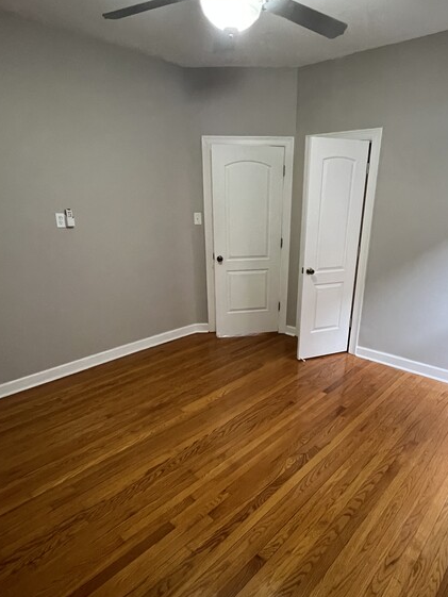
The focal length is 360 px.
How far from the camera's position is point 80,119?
3.17m

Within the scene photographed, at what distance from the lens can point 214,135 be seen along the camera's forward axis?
3.87 meters

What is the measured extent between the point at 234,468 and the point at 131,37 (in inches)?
127

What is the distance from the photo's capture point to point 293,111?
3.78 m

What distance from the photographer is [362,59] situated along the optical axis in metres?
3.21

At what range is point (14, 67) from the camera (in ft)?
9.25

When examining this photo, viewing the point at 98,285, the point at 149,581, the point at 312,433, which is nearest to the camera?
the point at 149,581

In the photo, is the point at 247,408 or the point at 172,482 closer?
the point at 172,482

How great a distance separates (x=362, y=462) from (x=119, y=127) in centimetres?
330

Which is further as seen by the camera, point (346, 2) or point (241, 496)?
point (346, 2)

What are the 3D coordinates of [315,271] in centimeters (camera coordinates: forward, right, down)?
(333, 86, -22)

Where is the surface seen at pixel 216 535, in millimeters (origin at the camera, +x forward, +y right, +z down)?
(1609, -32, 1135)

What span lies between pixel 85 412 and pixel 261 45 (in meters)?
3.16

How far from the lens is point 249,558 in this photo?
4.89ft

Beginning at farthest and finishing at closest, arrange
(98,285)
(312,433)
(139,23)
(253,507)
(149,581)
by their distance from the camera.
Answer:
(98,285) → (139,23) → (312,433) → (253,507) → (149,581)

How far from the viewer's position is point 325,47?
311 centimetres

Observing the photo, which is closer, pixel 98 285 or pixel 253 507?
pixel 253 507

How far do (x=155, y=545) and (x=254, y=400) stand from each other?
135 cm

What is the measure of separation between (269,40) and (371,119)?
1040 millimetres

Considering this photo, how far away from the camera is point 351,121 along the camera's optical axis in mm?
3359

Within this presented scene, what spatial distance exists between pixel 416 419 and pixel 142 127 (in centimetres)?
340

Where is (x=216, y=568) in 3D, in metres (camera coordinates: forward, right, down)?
(1.45, -0.03, 1.18)

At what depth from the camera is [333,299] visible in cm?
346
